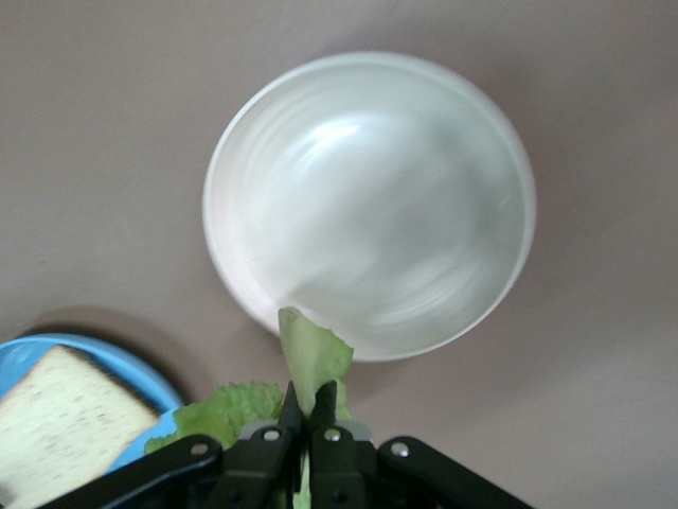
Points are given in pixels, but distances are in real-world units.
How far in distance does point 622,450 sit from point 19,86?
1.741 feet

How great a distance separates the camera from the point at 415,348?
0.29m

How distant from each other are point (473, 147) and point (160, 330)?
27.9cm

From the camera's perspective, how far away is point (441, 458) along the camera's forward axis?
0.349ft

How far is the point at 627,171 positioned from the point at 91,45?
0.33m

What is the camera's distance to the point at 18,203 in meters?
0.30

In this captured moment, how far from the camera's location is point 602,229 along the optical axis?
0.861 feet

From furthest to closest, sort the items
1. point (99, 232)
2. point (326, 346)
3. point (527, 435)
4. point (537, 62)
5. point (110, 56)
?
point (527, 435), point (99, 232), point (110, 56), point (537, 62), point (326, 346)

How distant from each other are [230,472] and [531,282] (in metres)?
0.25

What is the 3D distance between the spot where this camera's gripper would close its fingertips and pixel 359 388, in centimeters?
19.1

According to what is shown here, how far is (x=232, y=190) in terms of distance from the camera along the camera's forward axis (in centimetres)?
26.1

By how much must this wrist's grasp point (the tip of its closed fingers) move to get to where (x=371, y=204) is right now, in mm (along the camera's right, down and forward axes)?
(30, -94, 103)

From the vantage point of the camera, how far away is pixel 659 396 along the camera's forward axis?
0.32 metres

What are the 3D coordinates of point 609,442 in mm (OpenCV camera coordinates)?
(228, 158, 345)

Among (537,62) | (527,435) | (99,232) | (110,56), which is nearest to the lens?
(537,62)

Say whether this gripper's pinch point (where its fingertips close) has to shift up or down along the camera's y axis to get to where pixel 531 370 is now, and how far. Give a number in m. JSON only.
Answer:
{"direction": "down", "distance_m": 0.030}

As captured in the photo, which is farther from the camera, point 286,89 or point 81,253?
point 81,253

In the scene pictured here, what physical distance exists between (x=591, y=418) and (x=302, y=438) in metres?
0.31

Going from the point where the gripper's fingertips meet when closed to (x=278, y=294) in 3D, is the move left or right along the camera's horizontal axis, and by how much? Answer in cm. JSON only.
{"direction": "left", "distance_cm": 3.5}

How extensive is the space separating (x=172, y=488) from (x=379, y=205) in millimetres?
202

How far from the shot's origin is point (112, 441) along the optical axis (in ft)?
1.19

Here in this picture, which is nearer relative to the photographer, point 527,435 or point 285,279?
point 285,279

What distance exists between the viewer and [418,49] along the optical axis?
0.744ft

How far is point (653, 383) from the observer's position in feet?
1.03

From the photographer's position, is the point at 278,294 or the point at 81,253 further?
the point at 81,253

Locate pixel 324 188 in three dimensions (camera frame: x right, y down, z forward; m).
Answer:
(-0.011, -0.044, 0.265)

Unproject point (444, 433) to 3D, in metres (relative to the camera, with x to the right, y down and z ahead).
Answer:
(0.091, 0.156, 0.360)
